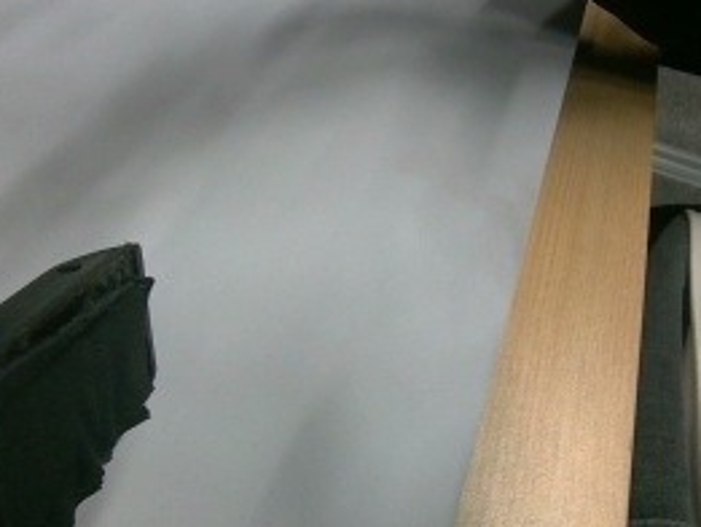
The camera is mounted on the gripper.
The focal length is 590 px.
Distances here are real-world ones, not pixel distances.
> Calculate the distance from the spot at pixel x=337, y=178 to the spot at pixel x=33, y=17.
It's about 15 centimetres.
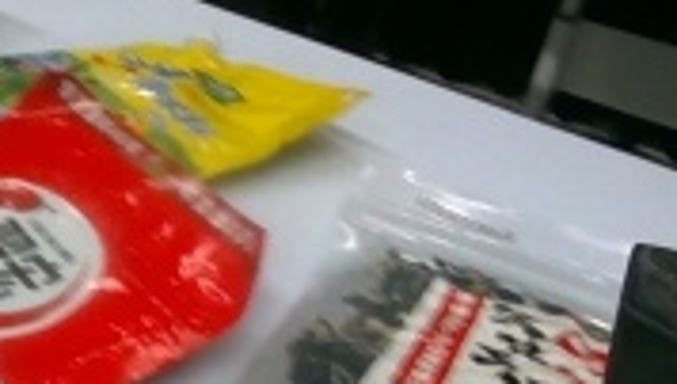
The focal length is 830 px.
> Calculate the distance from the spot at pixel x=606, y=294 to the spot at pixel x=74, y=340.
It's about 21 centimetres.
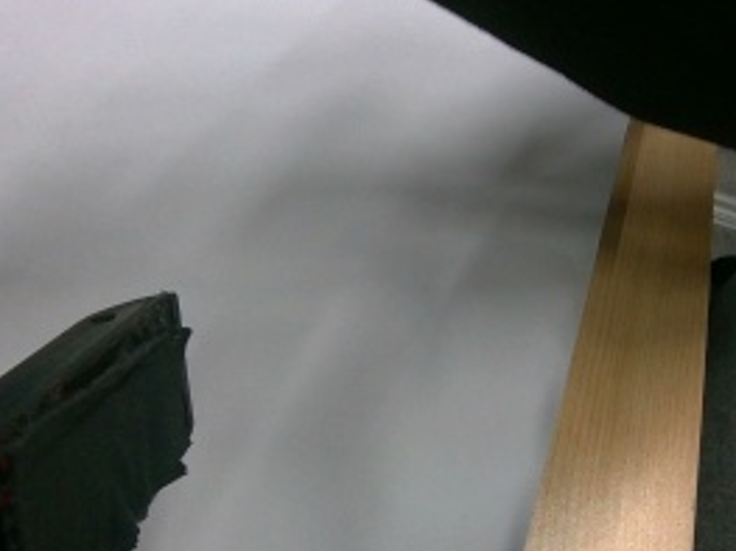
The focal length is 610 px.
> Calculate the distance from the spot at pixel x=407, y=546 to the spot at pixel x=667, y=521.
It's about 7 centimetres.
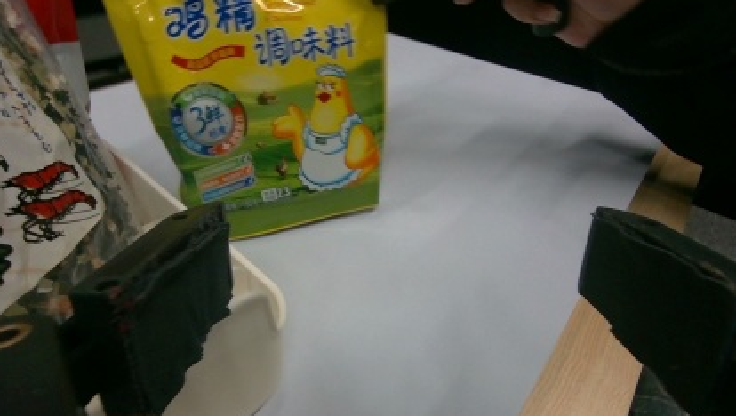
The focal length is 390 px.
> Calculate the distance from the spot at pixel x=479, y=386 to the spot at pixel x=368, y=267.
It's about 9 centimetres.
